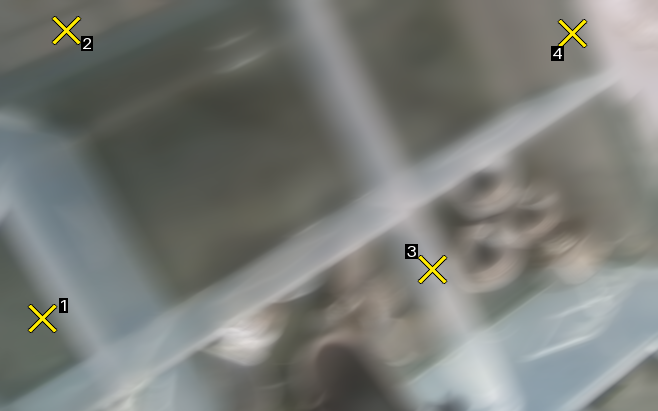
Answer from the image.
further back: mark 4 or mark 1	mark 1
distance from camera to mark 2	154 mm
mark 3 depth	128 mm
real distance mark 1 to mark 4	186 mm
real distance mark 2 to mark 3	136 mm
